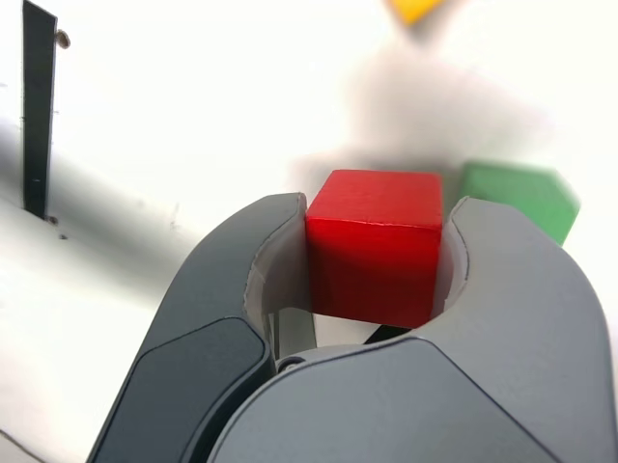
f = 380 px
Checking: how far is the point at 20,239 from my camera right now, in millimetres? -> Roughly 301 millimetres.
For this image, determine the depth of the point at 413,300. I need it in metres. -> Close to 0.116 metres.
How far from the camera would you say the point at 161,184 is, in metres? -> That's 0.239 metres.
